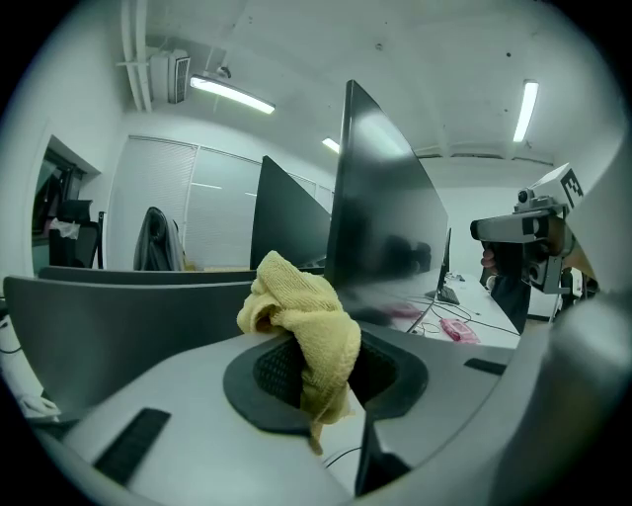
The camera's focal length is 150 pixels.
(1) Could you estimate how far the cloth located at x=302, y=325 is from the camera (mm)?
Solution: It's 81 mm away.
(2) From the camera's point of view, which is nearer: the surface at x=187, y=244 or the surface at x=339, y=361?
Solution: The surface at x=339, y=361.
(3) Tell me the distance from the camera to the surface at x=440, y=315. Give it in mm.
Solution: Around 543 mm.
(4) depth of the surface at x=453, y=223
Give it in mm.
Solution: Close to 2559 mm.
